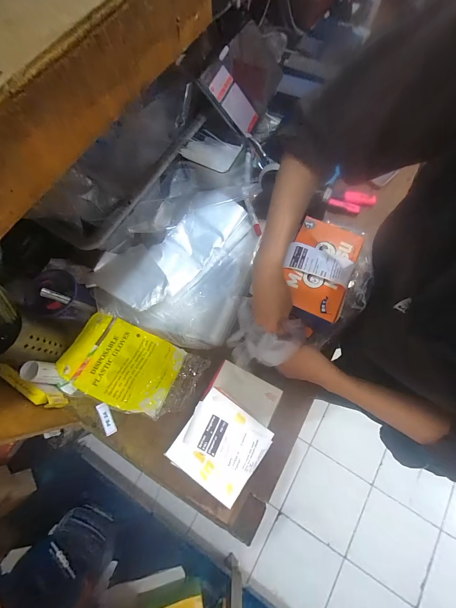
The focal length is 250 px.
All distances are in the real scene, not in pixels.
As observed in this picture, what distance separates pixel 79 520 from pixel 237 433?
100.1 cm

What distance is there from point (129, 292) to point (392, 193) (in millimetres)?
623

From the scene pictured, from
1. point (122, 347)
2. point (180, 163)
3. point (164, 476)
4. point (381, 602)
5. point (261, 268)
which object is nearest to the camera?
point (261, 268)

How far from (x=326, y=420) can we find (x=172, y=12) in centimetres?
139.1

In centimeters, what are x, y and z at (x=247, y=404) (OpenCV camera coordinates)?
(3.2, 16.3, 40.0)

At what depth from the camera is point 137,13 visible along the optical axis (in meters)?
0.196

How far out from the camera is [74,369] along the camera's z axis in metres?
0.469

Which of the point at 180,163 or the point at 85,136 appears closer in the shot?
the point at 85,136

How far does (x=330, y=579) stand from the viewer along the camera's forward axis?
1039 mm

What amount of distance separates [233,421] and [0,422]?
311mm

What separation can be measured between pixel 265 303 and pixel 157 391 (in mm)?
256

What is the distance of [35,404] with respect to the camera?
1.357 ft

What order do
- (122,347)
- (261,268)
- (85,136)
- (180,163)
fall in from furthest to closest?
(180,163) → (122,347) → (261,268) → (85,136)

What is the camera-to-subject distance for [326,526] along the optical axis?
107.0 cm

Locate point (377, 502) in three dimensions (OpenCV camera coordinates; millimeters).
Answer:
(671, 891, 1109)

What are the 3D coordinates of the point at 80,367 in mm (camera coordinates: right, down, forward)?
(-280, 121, 469)

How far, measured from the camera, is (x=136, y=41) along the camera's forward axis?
20.7 centimetres

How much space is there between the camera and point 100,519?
3.061 ft

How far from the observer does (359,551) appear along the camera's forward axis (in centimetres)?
107.9

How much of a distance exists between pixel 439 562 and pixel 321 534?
1.815 feet

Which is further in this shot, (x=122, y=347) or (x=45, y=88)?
(x=122, y=347)

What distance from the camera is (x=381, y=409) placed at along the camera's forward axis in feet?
1.110

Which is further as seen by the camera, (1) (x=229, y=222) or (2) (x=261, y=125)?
(2) (x=261, y=125)
